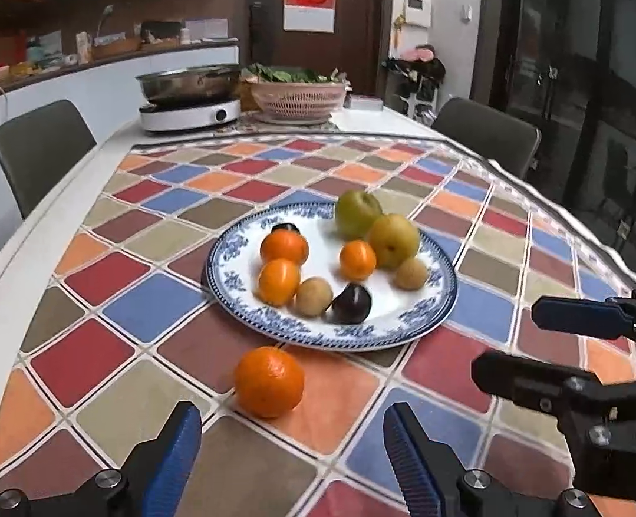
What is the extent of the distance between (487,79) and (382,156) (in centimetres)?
156.1

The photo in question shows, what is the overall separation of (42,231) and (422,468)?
1.606ft

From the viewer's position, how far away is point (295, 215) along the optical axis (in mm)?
386

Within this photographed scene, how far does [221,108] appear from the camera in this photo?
0.729 meters

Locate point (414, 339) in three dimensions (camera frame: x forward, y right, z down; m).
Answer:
(0.237, 0.066, 0.054)

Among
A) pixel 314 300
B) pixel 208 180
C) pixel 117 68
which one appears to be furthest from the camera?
pixel 117 68

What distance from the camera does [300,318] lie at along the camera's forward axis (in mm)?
257

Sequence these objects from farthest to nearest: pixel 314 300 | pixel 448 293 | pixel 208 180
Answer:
pixel 208 180, pixel 448 293, pixel 314 300

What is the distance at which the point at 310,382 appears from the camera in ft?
0.713

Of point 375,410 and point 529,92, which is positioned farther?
point 529,92

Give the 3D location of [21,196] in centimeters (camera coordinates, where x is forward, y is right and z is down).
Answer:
(57.8, -62.3, -16.4)

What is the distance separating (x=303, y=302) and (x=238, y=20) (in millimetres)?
2160

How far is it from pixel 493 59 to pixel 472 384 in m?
2.027

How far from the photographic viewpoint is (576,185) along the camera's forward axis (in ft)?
4.168

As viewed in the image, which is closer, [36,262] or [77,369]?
[77,369]

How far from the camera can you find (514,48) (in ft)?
4.993

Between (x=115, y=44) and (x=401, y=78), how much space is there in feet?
5.567

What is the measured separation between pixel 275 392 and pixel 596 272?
456 millimetres

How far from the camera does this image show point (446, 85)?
1993 millimetres

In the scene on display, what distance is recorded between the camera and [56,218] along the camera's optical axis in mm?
401

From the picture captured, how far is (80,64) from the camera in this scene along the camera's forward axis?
1422 millimetres

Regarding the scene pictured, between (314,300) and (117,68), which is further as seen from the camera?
(117,68)

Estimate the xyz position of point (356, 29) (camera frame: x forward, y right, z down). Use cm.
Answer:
(212.8, 28.5, -158.6)
